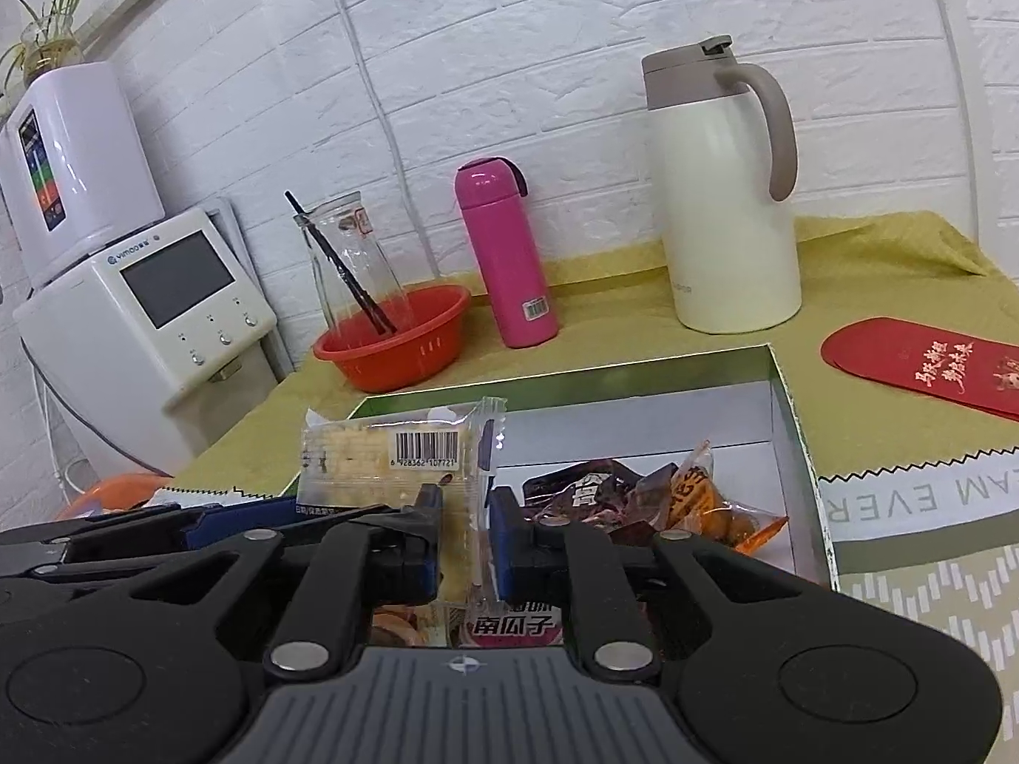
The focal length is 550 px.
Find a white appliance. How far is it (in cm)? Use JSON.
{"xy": [145, 339], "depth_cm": 60.8}
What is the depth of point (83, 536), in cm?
14.5
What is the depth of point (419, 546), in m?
0.096
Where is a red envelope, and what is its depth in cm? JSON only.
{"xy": [917, 362], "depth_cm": 30.4}
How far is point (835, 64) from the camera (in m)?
0.402
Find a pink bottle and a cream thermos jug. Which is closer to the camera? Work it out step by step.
Pink bottle: at (490, 186), depth ≈ 52.5 cm
Cream thermos jug: at (720, 118), depth ≈ 39.0 cm
Depths: 39.0 < 52.5
Answer: cream thermos jug
